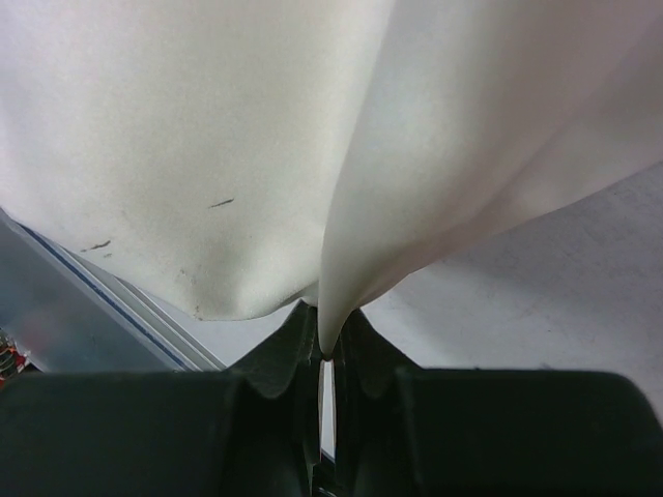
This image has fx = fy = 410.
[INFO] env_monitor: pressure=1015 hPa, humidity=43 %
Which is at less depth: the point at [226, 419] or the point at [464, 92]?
point at [226, 419]
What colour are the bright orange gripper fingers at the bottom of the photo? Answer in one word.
Black
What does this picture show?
A dark two-fingered gripper is pinching a piece of pale cloth above a light-coloured surface.
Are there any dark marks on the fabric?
Yes, there are a few small dark marks on it.
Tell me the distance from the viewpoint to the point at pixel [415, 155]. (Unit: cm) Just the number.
10.9
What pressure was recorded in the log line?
1015 hPa
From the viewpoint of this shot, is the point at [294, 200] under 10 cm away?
no
